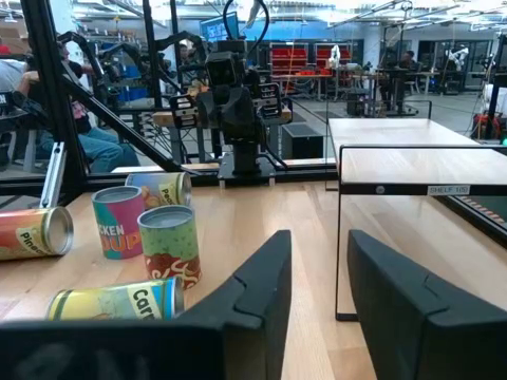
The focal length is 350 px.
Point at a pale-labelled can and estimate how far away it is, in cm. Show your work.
Location: (149, 300)
Endpoints: (53, 298), (182, 298)
Apparent size = 182 - 53 = 129 px
Actual size ≈ 10.5 cm
Distance = focal length * actual size / apparent size = 350 * 10.5 / 129 = 28.5 cm
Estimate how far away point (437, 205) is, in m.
0.629
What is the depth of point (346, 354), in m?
0.308
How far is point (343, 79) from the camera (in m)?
4.327
